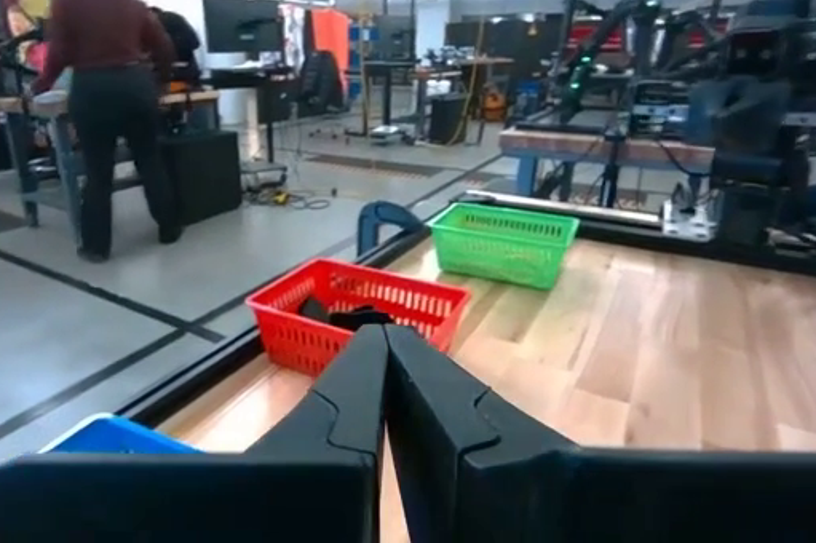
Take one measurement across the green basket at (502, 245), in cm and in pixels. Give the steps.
Real size: about 13.9 cm
Edges: (433, 235), (564, 254)
Size in pixels = sqrt((564 - 433)^2 + (254 - 235)^2) = 132 px
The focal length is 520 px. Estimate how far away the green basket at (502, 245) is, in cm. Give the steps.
Distance from the camera = focal length * real size / size in pixels = 520 * 13.9 / 132 = 54.8 cm
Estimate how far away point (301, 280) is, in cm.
46.5
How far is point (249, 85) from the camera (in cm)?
441.9
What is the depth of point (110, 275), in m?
2.80
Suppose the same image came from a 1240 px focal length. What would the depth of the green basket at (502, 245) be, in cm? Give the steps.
Distance from the camera = focal length * real size / size in pixels = 1240 * 13.9 / 132 = 130.6 cm
